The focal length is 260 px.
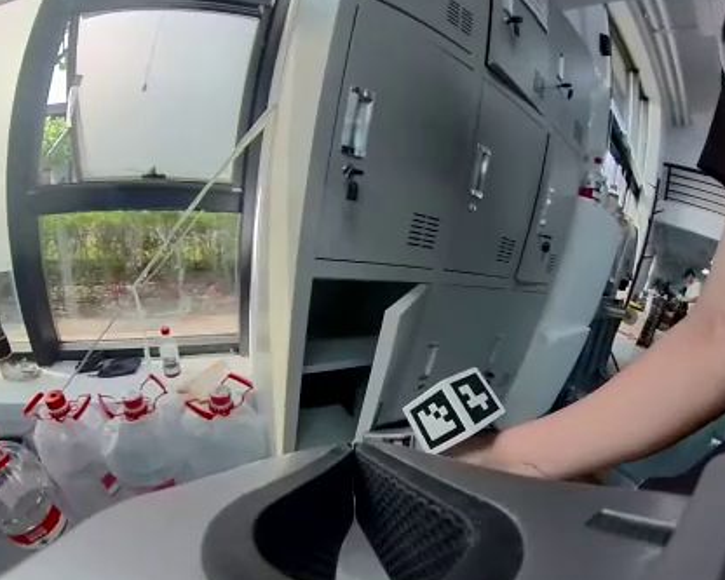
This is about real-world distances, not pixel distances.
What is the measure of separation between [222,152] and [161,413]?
0.952 meters

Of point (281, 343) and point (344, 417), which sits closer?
point (281, 343)

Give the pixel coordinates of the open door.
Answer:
(394, 375)

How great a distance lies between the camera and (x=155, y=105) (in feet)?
2.347

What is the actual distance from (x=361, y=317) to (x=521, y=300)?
512mm

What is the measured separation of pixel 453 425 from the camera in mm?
245

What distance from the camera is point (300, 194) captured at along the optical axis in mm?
391

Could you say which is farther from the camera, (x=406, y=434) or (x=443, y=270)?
(x=443, y=270)

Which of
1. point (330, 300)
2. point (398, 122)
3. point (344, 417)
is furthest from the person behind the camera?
point (330, 300)

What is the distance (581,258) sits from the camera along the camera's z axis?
2.781 feet

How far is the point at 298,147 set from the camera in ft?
1.349

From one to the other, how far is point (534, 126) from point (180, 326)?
1.466 m

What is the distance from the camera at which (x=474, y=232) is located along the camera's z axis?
1.870 feet

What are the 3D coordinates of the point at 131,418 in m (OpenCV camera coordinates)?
(-0.645, 0.348, 0.524)

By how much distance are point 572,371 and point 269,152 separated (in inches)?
70.93

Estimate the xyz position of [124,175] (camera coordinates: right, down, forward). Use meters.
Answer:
(-0.890, -0.468, 0.750)

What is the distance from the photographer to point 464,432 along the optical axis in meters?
0.236

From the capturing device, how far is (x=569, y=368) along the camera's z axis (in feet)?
3.642
